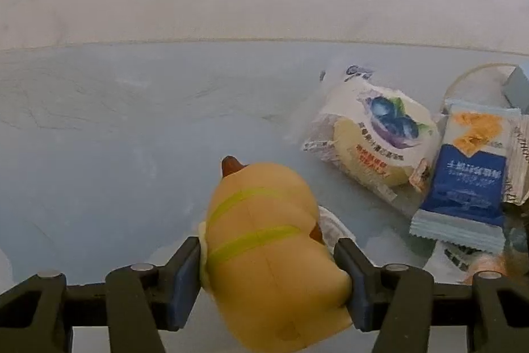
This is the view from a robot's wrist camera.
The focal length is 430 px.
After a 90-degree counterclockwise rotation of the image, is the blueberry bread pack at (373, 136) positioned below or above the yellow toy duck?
above
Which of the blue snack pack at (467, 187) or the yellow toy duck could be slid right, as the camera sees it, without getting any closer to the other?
the blue snack pack
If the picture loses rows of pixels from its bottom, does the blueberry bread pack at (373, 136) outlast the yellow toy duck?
yes
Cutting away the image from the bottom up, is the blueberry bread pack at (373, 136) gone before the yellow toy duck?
no
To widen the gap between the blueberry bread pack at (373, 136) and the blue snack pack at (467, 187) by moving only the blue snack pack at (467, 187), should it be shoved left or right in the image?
right
